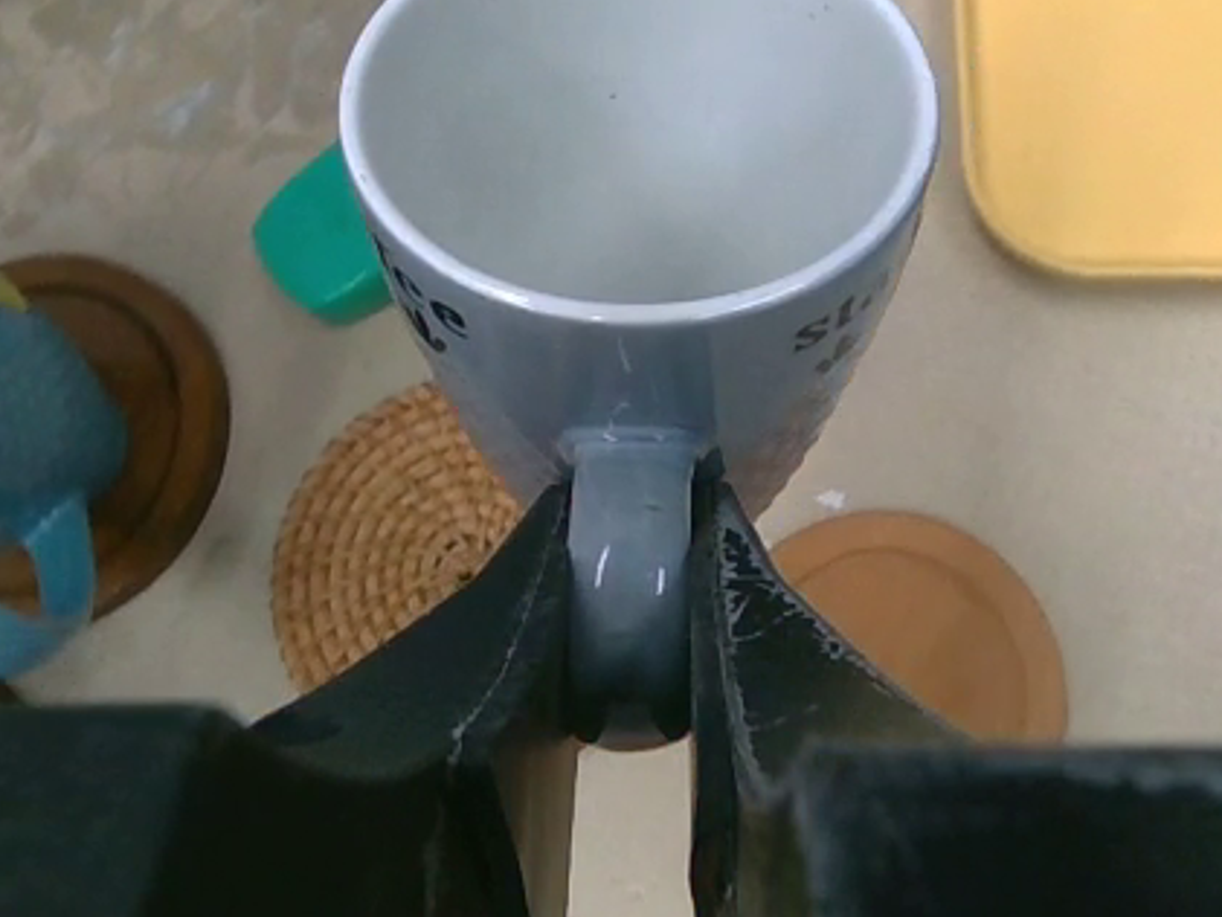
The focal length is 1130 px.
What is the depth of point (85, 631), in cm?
30.8
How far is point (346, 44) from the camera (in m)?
0.356
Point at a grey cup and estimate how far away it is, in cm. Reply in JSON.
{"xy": [634, 169], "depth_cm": 17.1}
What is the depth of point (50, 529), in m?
0.276
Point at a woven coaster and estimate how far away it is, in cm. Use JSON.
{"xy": [378, 541], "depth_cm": 30.4}
